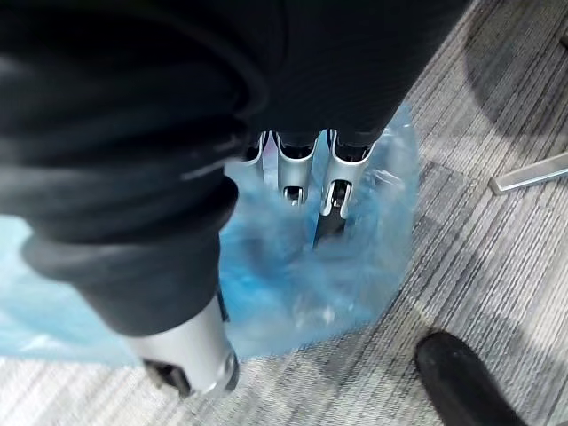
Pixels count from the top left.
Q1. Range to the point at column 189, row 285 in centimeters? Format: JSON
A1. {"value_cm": 6.2}

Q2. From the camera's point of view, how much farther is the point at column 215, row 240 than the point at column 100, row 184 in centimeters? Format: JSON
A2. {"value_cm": 2.0}

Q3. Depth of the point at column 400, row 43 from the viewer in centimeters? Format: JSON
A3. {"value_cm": 5.1}

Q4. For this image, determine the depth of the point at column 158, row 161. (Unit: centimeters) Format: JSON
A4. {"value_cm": 4.6}

